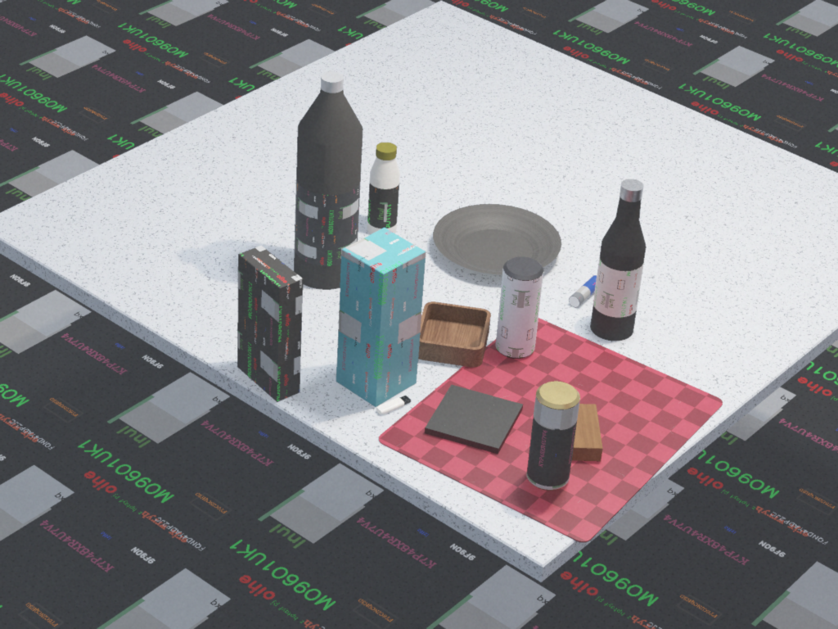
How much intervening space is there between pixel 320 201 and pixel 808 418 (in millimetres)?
1492

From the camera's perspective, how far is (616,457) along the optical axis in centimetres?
247.8

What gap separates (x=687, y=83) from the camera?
4880 mm

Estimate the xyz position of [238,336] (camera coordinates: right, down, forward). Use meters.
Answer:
(-0.234, 0.028, 2.555)

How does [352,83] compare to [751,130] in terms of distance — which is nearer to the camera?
[352,83]

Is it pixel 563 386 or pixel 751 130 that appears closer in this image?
pixel 563 386

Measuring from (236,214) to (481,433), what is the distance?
60.6 cm

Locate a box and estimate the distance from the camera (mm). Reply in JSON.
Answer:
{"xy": [380, 316], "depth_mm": 2452}

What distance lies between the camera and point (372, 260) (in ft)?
7.995

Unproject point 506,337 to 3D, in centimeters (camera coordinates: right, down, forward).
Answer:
(11.7, 3.1, 261.5)

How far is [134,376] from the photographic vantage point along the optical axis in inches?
149.19

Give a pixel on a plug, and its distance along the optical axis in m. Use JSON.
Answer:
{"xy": [393, 405], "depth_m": 2.528}

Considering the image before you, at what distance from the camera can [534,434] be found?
2380 millimetres

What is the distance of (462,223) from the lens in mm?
2881

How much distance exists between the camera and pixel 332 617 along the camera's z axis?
3289 mm

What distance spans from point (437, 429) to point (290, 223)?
52.0cm

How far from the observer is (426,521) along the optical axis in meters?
3.498

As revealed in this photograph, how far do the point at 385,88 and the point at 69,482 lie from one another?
930mm

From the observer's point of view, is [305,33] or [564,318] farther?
[305,33]
